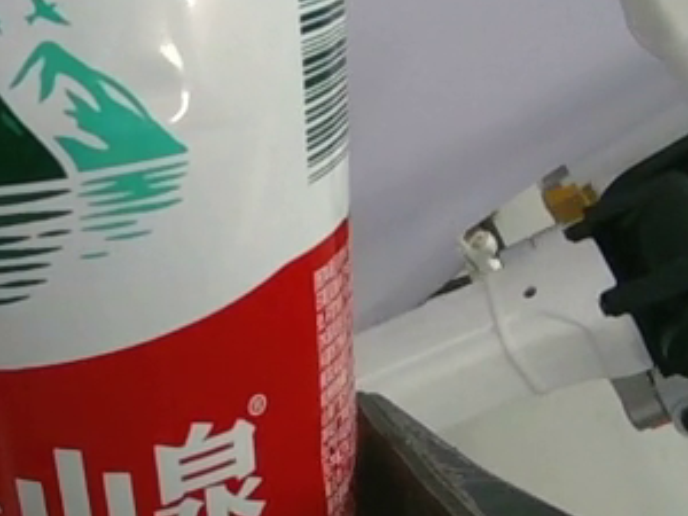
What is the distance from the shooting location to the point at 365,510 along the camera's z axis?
0.422 ft

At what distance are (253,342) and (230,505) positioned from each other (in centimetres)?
1.7

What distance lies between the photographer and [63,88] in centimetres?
8.1

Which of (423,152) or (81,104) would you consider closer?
(81,104)

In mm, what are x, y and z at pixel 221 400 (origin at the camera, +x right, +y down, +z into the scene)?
(-12, 14, 95)

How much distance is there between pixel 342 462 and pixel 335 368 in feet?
0.04

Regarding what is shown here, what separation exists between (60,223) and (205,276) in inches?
0.57

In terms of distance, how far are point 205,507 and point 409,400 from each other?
0.42 meters

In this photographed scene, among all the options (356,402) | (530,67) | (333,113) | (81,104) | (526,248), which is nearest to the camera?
(81,104)

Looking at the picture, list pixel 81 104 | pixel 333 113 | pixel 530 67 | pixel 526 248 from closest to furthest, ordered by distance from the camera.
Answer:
pixel 81 104 < pixel 333 113 < pixel 526 248 < pixel 530 67

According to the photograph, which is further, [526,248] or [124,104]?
[526,248]

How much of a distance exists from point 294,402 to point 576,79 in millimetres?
761

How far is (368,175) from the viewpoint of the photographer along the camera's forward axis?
84.4cm

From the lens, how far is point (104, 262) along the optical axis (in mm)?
86

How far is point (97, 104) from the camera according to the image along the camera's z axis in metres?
0.08

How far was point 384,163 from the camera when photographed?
2.753 ft

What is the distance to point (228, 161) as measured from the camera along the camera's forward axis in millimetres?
90

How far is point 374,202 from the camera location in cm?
87.1

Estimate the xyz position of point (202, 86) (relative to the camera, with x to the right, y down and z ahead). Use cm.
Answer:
(-1.2, -1.5, 8.6)

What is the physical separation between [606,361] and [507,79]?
14.02 inches

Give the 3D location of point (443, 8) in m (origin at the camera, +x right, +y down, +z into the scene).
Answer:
(0.067, -0.178, 0.742)

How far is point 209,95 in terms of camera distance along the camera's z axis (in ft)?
0.29

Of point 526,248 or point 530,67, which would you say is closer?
point 526,248
